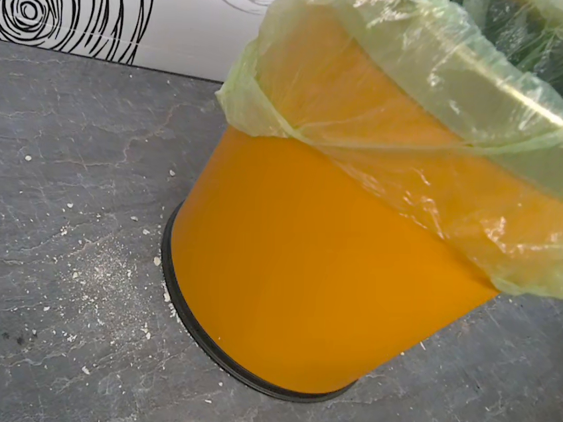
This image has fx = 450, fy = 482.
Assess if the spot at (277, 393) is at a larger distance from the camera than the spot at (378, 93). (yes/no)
yes
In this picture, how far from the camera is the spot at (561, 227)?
Measured from the camera, the spot at (561, 227) is 0.251 metres away.
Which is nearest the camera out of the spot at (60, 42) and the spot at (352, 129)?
From the camera's viewpoint, the closer of the spot at (60, 42) and the spot at (352, 129) is the spot at (352, 129).
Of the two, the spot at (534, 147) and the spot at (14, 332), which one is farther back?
Of the spot at (534, 147) and the spot at (14, 332), the more distant from the viewpoint is the spot at (14, 332).
